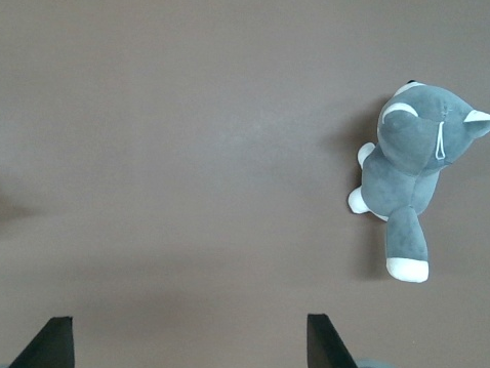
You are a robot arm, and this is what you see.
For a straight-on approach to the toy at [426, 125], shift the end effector 0.27 meters to the right and 0.09 meters up.
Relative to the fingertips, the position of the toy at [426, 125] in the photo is higher.
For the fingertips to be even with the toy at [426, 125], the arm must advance 0.33 meters.
